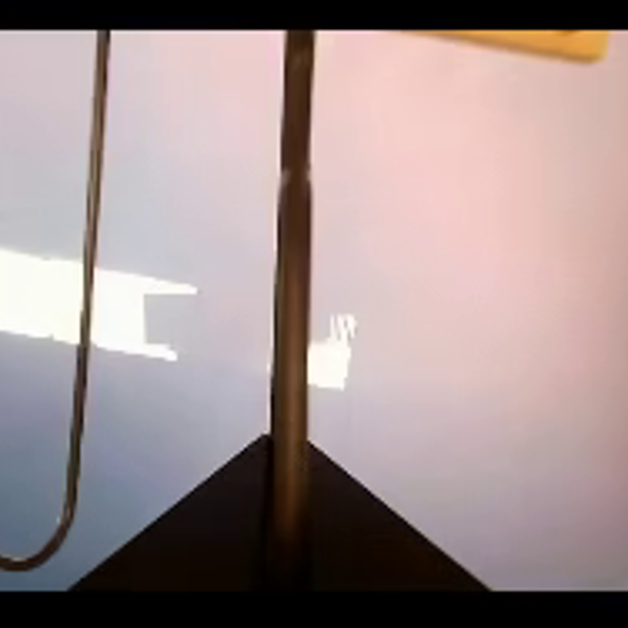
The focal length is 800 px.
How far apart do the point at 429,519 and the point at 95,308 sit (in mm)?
168

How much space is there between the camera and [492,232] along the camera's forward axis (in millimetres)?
332

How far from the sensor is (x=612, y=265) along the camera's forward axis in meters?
0.339

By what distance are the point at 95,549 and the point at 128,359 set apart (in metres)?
0.086

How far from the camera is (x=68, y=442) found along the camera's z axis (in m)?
0.331

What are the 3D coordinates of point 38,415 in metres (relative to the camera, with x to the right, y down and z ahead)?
(-0.115, 0.042, 0.328)

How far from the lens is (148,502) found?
1.109 feet

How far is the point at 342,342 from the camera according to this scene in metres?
0.334

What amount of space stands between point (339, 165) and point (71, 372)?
0.452 feet

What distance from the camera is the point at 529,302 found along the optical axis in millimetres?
338

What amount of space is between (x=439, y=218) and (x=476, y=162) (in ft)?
0.087

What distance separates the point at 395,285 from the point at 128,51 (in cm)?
14.0

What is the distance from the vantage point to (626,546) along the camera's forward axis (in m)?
0.360

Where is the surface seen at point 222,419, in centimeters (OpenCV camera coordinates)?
(-3.9, 4.4, 33.5)

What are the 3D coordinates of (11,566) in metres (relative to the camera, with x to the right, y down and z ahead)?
(-0.130, 0.109, 0.337)

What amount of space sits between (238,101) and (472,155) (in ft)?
0.313

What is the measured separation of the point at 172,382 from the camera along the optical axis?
1.083 feet

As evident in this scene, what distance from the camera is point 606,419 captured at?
350mm
